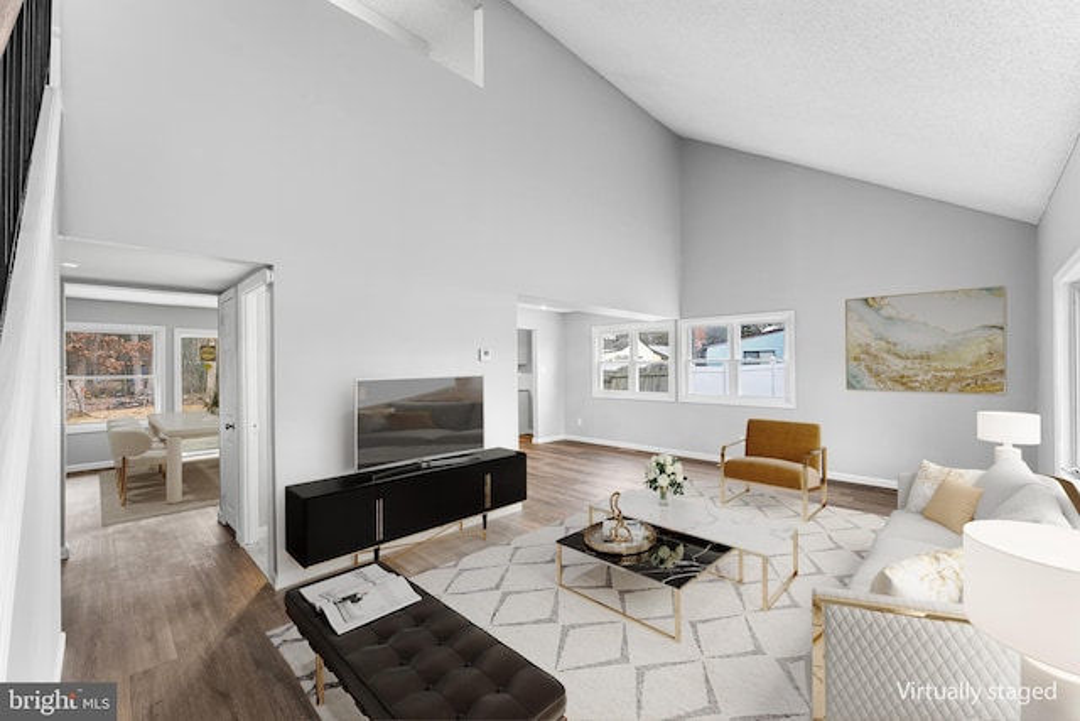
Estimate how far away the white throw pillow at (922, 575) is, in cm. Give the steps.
Edge pixels: (871, 585), (963, 585)
Physical size ≈ 32.7 cm
Size in pixels = 963 − 871 = 92 px
Focal length ≈ 480 px
Distance = focal length × physical size / size in pixels = 480 × 32.7 / 92 = 170.6 cm
